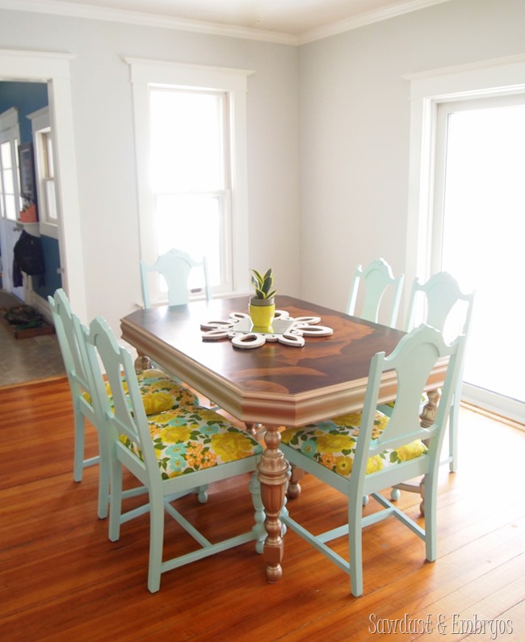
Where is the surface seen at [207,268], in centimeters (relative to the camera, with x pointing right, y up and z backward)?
(-35, 34, -394)

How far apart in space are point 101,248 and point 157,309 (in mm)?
1277

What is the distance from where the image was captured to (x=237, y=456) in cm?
228

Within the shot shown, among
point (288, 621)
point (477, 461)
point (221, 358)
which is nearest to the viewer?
point (288, 621)

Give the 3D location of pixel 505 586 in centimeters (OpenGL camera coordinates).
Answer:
(88, -96, -223)

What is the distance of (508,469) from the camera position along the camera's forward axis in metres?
3.08

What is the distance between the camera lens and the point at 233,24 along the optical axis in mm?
4500

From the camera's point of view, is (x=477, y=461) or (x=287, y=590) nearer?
(x=287, y=590)

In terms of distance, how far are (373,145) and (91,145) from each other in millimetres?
1978

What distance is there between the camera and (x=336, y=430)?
236 centimetres

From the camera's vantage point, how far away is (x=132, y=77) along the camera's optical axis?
426 cm

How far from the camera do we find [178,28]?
4375 millimetres

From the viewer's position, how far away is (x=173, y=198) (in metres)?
4.70

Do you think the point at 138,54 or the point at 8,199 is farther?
the point at 8,199

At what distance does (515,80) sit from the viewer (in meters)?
3.38

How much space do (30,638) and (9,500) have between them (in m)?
0.96

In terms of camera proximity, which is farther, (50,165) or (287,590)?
(50,165)

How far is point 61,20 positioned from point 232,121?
1.37 m

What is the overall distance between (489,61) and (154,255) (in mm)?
2567

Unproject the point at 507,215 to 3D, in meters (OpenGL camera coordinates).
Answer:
(1.48, 0.64, -3.73)

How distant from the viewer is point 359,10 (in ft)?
13.6

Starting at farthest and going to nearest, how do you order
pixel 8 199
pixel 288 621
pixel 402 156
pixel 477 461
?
1. pixel 8 199
2. pixel 402 156
3. pixel 477 461
4. pixel 288 621

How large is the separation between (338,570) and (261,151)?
11.5 ft
